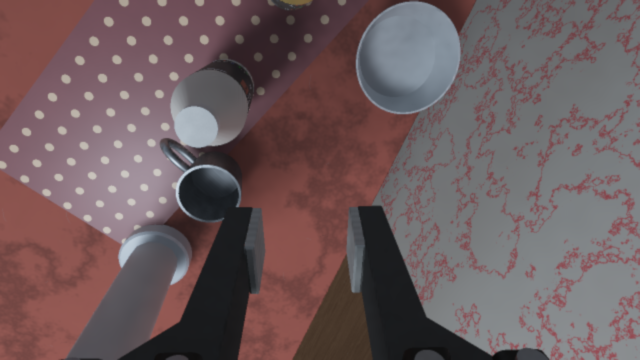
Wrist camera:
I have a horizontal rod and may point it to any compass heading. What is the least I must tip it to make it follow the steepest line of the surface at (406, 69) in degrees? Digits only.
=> 0
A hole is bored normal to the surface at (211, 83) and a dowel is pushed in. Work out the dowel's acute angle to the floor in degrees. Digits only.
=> 26
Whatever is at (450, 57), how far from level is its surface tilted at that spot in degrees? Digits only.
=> 75
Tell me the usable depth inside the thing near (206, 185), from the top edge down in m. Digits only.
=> 0.057
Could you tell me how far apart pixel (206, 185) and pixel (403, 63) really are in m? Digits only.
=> 0.292
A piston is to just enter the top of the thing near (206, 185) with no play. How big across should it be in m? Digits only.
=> 0.068
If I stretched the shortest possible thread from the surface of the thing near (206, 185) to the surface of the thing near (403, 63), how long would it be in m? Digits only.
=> 0.175
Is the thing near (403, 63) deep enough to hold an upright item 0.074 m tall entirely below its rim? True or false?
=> false
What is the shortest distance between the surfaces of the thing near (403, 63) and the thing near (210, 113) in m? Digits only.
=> 0.116
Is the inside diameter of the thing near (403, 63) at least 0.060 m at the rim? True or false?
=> true
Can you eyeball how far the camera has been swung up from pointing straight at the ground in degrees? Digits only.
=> 24
